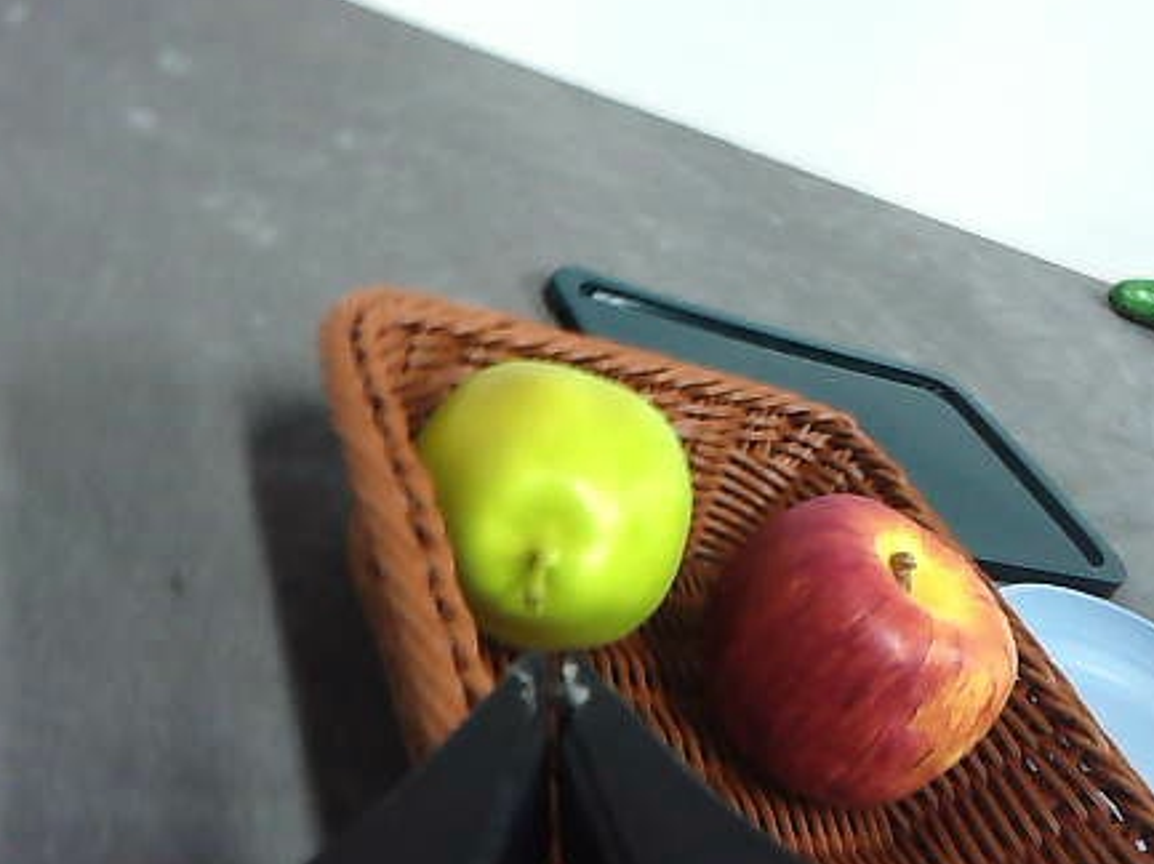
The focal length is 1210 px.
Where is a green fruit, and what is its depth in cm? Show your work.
Location: (561, 468)
Edge pixels: (521, 360), (611, 639)
Size in pixels = √((611 - 521)² + (639 - 360)²) = 293 px
Physical size ≈ 7.0 cm
Depth = focal length × physical size / size in pixels = 1210 × 7.0 / 293 = 28.9 cm
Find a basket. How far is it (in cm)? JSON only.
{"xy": [1040, 828], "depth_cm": 30.6}
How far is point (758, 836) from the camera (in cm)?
9.0
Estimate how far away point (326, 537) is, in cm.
33.3
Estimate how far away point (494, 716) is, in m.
0.113
